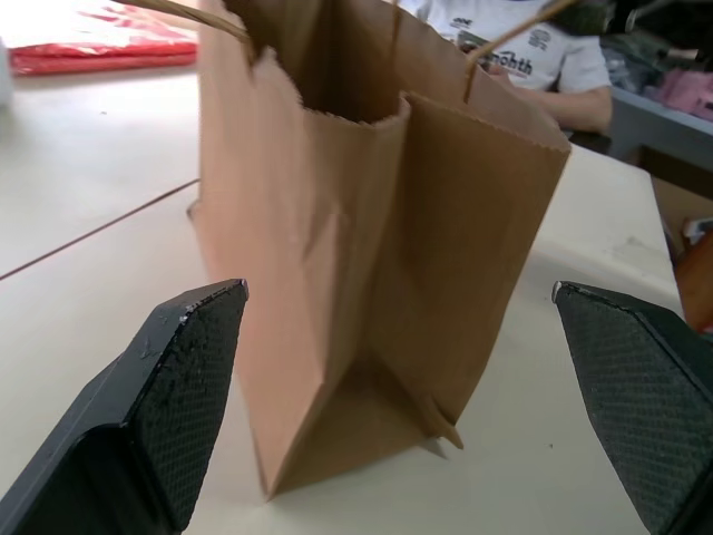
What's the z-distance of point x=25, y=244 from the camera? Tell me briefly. Approximately 246 mm.
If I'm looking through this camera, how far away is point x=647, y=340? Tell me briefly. 70 mm, roughly.
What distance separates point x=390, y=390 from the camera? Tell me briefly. Roughly 210 mm from the viewpoint.
